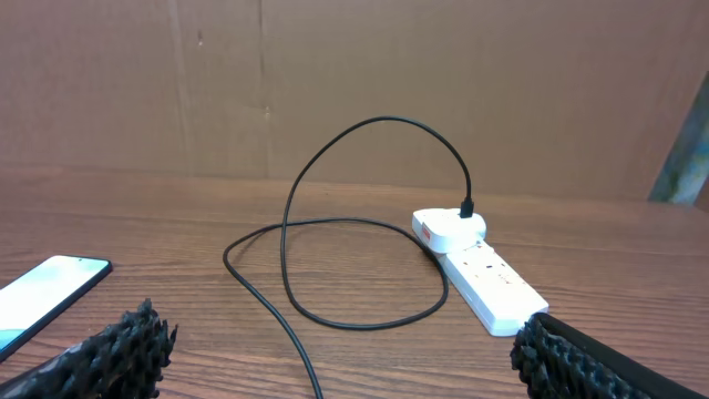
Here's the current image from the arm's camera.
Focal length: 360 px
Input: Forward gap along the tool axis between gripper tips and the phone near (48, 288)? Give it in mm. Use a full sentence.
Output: The phone near (48, 288) lies ahead of the gripper tips, along the gripper axis, by 211 mm.
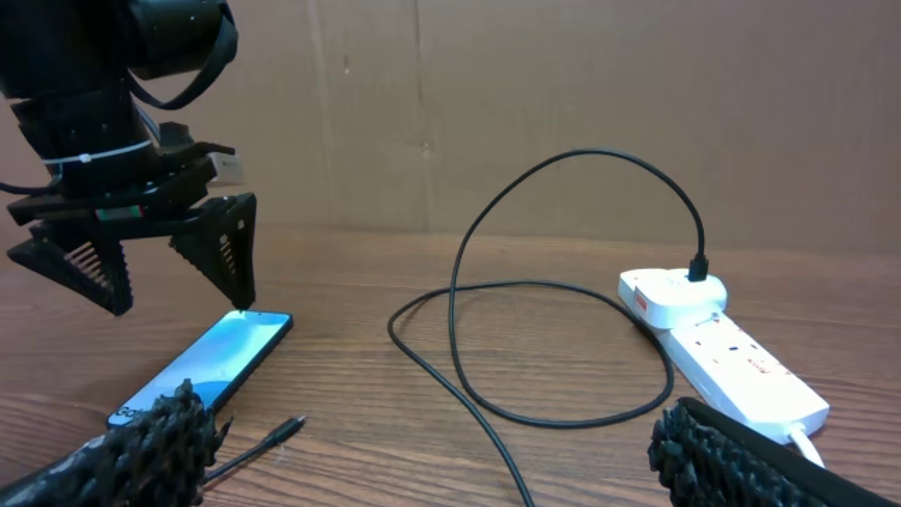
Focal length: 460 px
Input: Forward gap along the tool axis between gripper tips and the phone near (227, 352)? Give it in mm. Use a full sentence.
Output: The phone near (227, 352) lies ahead of the gripper tips, along the gripper axis, by 259 mm.
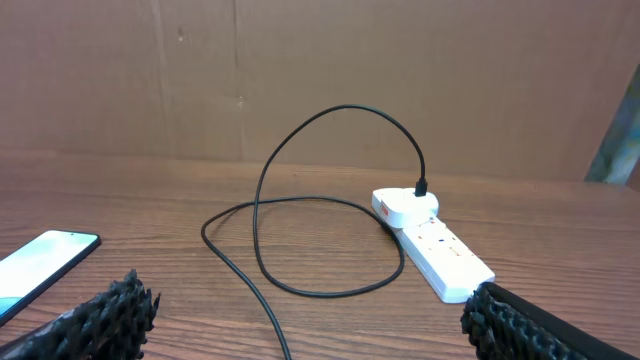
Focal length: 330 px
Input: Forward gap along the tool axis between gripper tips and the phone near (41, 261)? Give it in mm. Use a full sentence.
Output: The phone near (41, 261) lies ahead of the gripper tips, along the gripper axis, by 208 mm.
